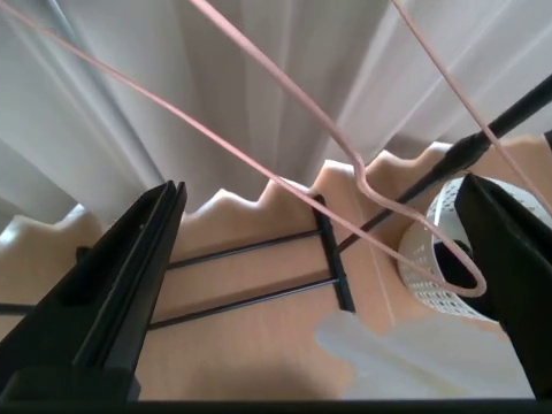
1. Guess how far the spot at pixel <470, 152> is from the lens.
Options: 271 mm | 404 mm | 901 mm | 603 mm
404 mm
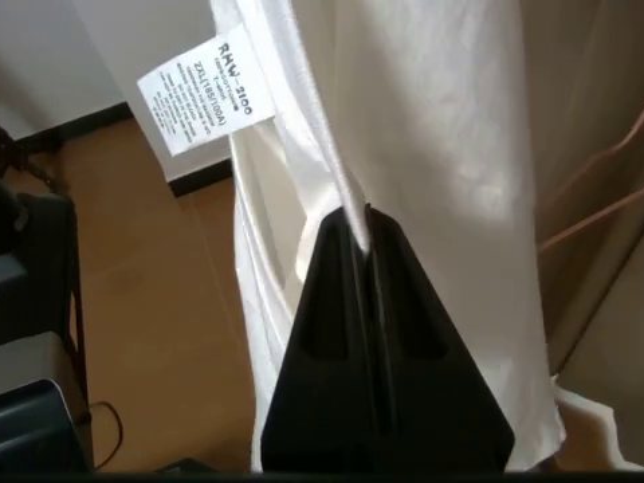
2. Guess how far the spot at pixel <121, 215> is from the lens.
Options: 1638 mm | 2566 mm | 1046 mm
1638 mm
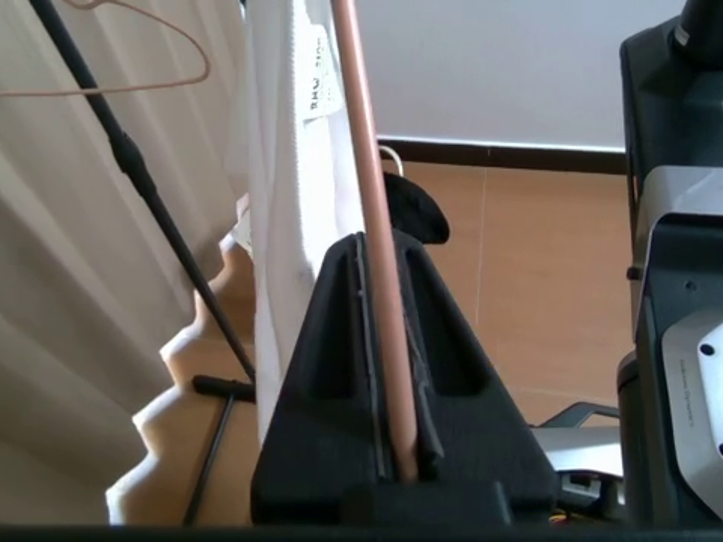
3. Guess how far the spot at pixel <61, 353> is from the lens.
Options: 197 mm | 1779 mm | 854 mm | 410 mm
854 mm
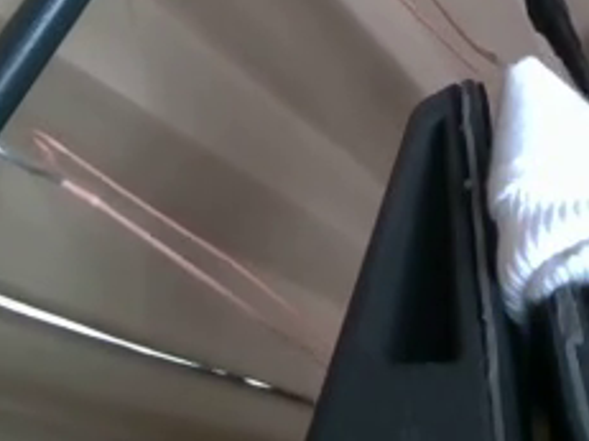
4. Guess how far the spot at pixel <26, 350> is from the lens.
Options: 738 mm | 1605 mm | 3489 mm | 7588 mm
738 mm
